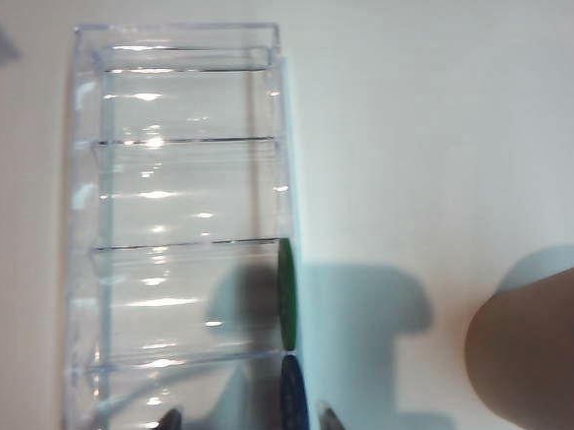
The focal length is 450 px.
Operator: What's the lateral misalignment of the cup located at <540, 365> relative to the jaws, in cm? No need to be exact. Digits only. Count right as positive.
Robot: 8
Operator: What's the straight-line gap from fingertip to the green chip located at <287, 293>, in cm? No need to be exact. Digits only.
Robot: 5
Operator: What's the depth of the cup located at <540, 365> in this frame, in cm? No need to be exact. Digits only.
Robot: 12
